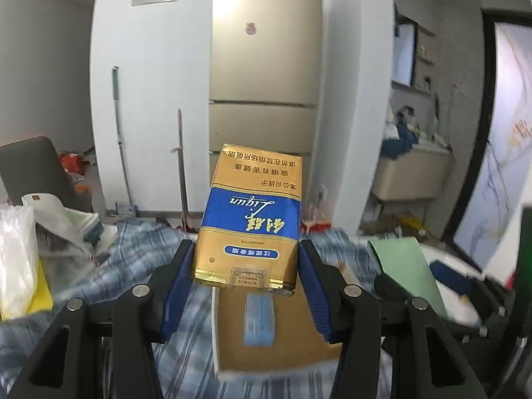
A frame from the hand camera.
Query: What depth does the camera see the plaid cloth near [194, 369] at?
Result: 23 cm.
Query: What depth does the camera see the gold-and-blue pack near [247, 239] at?
Result: 11 cm.
Query: How far off is the plaid cloth near [194, 369] from the gold-and-blue pack near [247, 239]?
Result: 26 cm.
